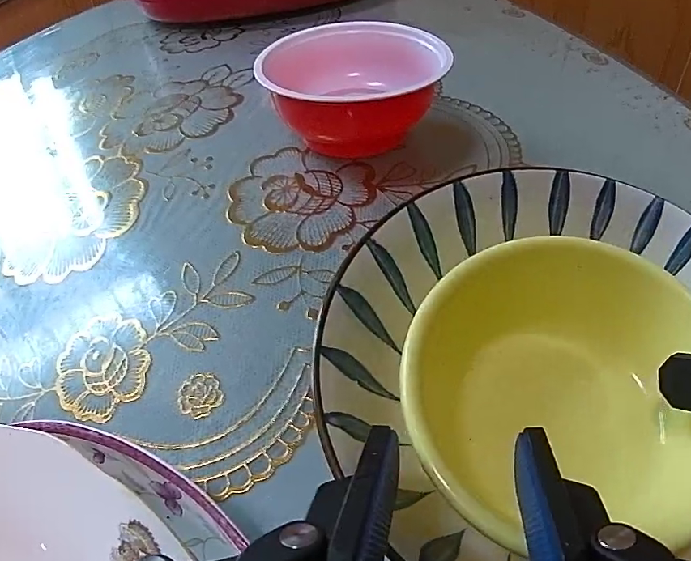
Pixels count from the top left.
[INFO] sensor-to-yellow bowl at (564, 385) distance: 0.170 m
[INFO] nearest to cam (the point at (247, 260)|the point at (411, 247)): the point at (411, 247)
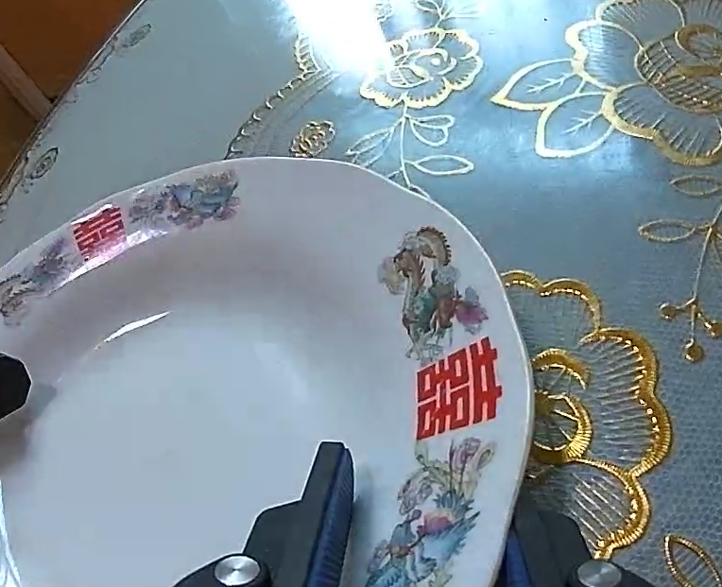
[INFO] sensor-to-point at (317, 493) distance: 0.102 m
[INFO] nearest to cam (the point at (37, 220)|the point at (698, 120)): the point at (698, 120)
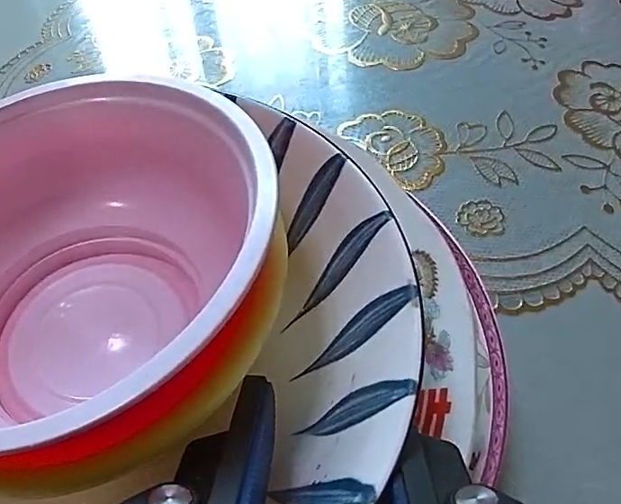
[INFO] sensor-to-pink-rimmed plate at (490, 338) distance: 0.153 m
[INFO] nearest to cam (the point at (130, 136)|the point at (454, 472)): the point at (454, 472)
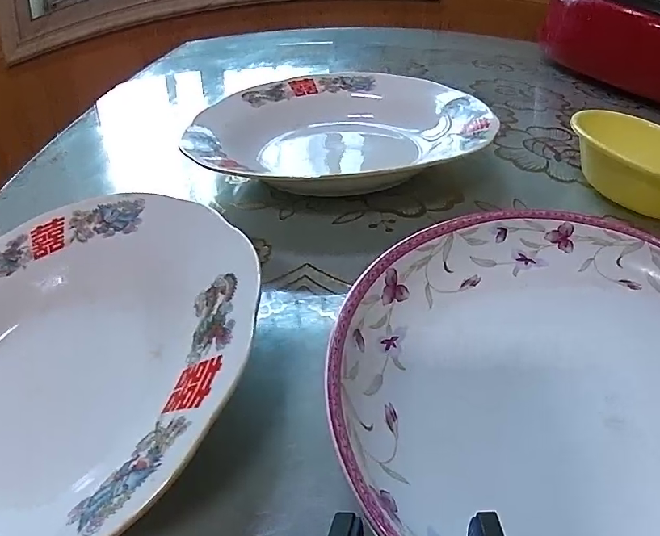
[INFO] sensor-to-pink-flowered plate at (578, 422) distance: 0.157 m
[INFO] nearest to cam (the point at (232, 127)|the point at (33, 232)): the point at (33, 232)
